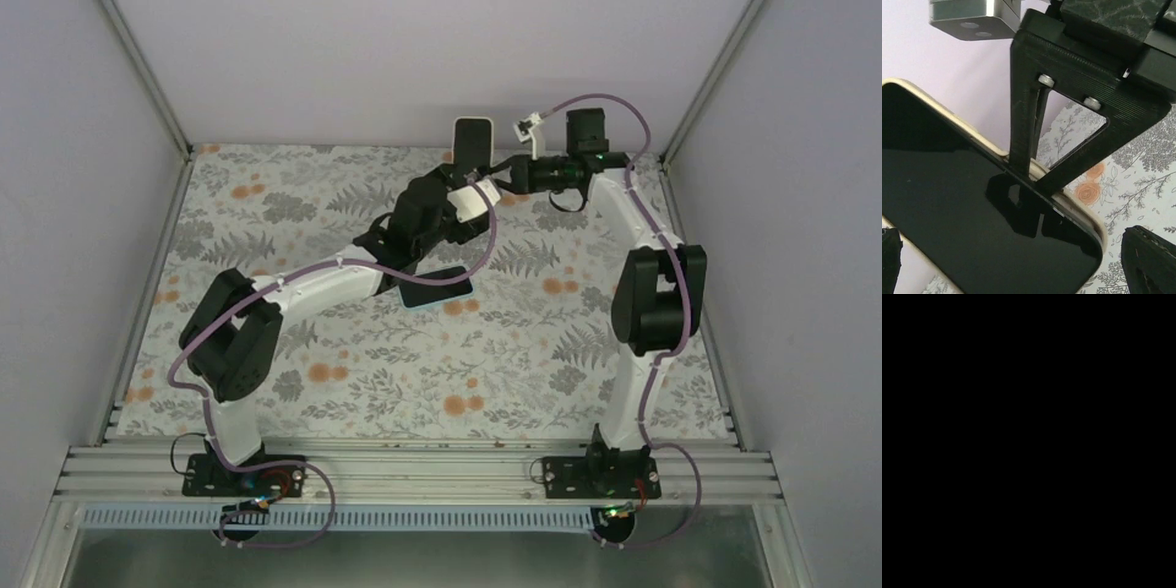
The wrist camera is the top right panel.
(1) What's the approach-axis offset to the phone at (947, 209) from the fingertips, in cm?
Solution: Still 4.4 centimetres.
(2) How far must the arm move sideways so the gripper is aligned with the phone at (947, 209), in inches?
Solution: Looks like 1.3 inches left.
